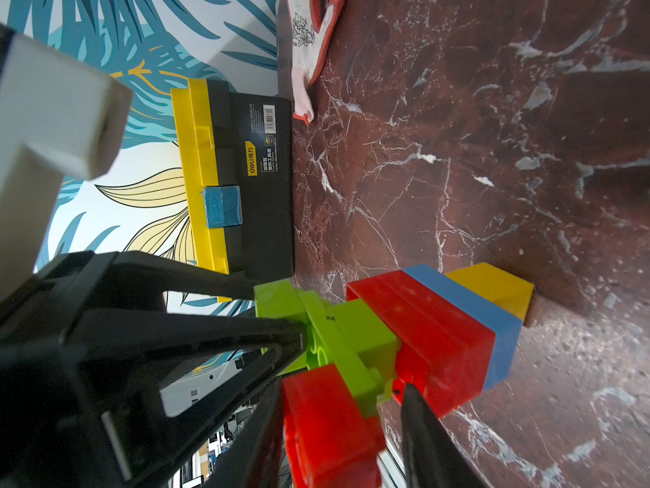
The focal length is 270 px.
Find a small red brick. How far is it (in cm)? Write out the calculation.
Location: (329, 422)
Edge pixels: (285, 429), (380, 424)
Size in pixels = sqrt((380 - 285)^2 + (429 - 424)^2) = 95 px
Actual size ≈ 2.9 cm
Depth = focal length * actual size / size in pixels = 270 * 2.9 / 95 = 8.2 cm
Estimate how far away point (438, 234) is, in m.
0.22
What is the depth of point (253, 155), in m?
0.47
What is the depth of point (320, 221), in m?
0.43
